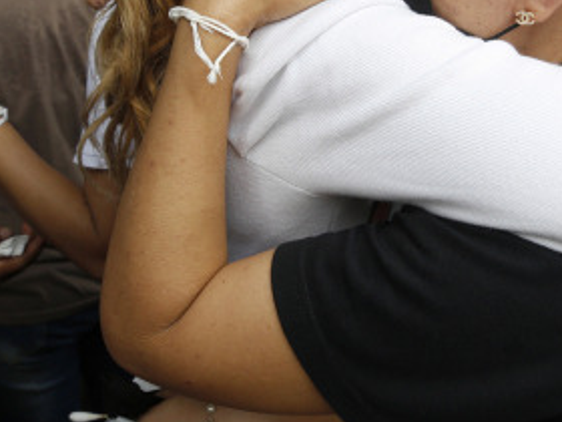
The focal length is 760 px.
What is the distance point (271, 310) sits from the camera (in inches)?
32.9

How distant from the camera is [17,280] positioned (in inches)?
90.9

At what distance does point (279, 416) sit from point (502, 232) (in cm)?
47

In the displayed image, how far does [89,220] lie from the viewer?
173 centimetres

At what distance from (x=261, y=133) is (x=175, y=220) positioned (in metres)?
0.14

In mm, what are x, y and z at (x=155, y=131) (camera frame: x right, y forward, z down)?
(-146, 922, -96)

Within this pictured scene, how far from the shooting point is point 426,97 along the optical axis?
0.74m

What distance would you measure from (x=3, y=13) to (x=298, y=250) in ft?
5.44

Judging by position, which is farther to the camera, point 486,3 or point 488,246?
point 486,3

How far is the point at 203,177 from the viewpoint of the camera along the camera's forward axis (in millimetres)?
888

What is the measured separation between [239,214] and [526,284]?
0.39 m

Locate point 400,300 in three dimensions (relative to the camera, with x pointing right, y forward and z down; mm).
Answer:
(123, 785, 90)

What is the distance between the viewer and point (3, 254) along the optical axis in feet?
6.30

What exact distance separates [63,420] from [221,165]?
1.86 meters

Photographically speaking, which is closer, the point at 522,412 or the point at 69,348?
the point at 522,412

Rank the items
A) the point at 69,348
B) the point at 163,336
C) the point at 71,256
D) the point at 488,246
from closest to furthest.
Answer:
the point at 488,246
the point at 163,336
the point at 71,256
the point at 69,348

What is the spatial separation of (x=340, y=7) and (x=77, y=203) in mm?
1039

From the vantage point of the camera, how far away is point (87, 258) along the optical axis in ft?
5.77

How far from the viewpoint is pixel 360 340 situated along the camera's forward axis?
2.64 feet

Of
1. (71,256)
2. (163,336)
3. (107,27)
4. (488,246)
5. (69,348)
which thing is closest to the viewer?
(488,246)

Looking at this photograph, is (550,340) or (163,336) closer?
(550,340)

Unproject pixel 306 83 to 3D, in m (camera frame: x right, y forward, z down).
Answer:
(0.03, 0.83, -0.14)

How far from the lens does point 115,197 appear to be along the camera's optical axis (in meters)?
1.55
